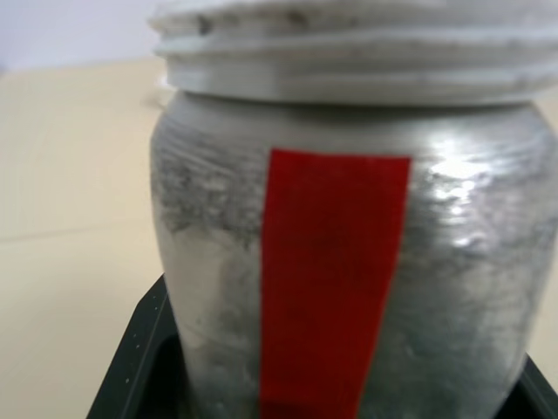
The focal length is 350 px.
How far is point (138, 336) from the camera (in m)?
0.063
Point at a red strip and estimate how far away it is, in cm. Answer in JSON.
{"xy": [334, 216], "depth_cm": 6.9}
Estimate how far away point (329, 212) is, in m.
0.071
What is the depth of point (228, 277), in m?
0.060
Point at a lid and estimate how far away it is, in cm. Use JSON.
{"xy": [309, 51], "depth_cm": 11.8}
